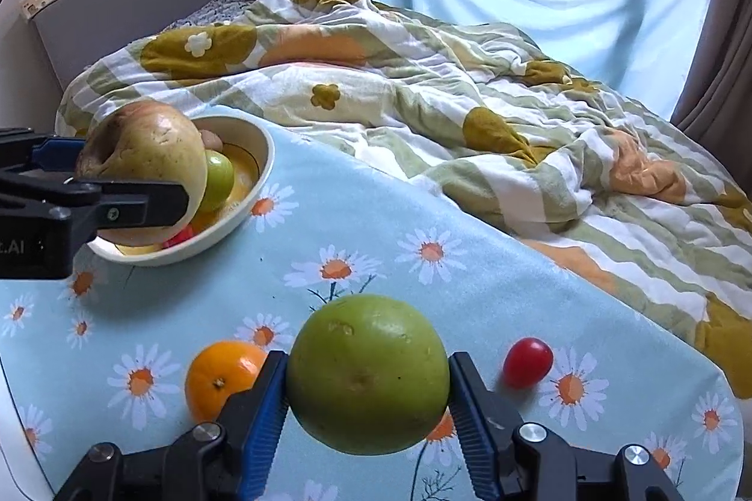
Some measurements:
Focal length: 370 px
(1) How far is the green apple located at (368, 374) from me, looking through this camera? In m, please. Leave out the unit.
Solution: 0.09
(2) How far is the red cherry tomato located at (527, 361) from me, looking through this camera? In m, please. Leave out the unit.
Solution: 0.21
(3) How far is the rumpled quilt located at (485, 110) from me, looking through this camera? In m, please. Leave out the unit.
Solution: 0.64
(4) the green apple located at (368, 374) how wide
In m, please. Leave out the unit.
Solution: 0.05
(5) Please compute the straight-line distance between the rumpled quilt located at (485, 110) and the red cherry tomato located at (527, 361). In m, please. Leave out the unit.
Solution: 0.58
